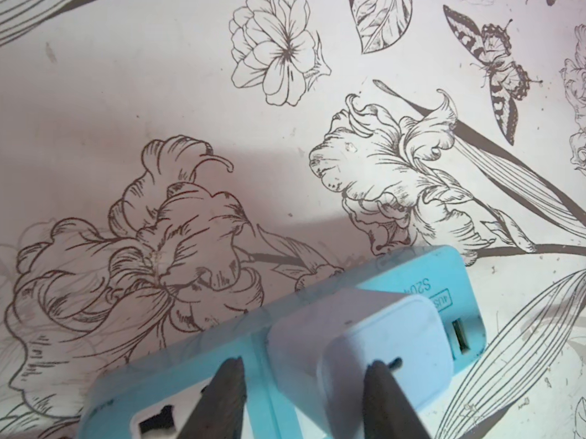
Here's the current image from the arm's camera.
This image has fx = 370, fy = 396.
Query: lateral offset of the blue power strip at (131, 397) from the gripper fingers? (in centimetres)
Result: It's 5.2 centimetres to the left.
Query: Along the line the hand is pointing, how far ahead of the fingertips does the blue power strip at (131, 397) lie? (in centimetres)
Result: That'd be 0.9 centimetres.
